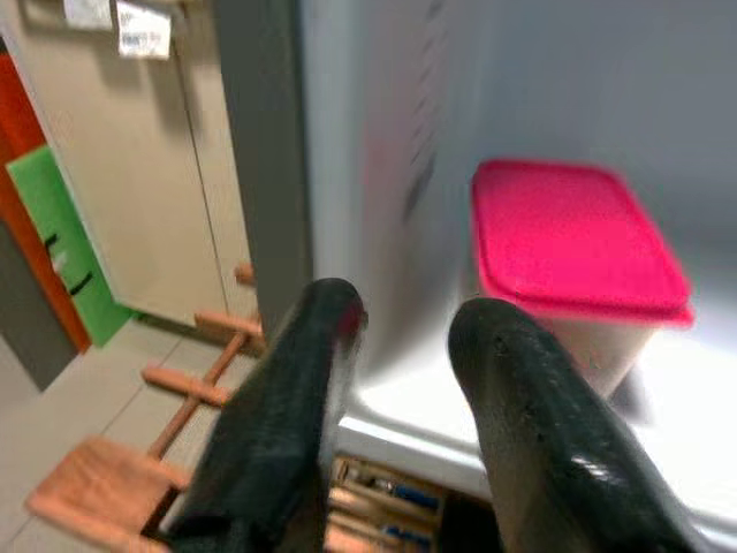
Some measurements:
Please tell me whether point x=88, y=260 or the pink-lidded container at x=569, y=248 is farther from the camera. Point x=88, y=260
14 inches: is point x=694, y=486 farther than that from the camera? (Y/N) N
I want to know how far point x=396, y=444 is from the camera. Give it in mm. Approx. 171 millimeters
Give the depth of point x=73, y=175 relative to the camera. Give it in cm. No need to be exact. Approx. 83 centimeters
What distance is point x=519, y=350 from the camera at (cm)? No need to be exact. Approx. 7 centimeters
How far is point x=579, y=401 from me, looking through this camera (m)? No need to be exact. Approx. 0.06 meters
